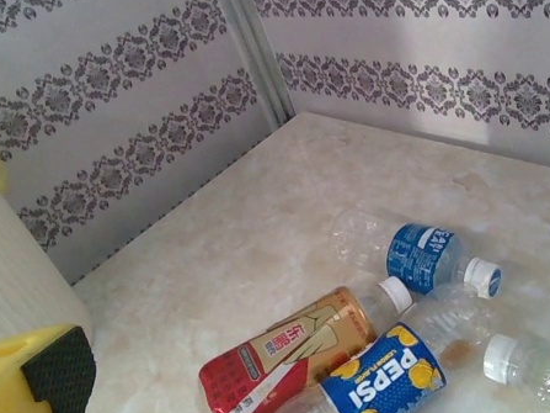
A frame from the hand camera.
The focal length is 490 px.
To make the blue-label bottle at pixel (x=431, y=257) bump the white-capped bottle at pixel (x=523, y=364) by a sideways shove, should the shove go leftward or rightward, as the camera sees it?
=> Rightward.
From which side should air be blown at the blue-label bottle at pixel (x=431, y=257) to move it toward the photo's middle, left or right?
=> Right.
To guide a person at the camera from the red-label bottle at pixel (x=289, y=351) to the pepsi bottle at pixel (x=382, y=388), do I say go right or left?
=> Right.
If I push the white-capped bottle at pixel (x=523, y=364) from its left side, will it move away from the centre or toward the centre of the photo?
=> Away from the centre.
